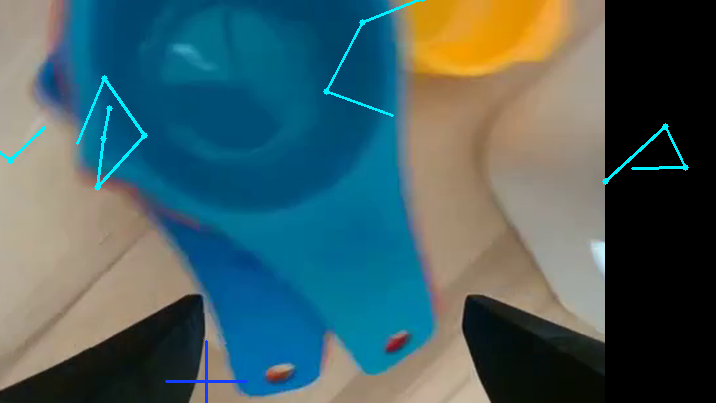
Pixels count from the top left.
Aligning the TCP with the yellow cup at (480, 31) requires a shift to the right.
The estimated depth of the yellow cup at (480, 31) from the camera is 15.3 centimetres.
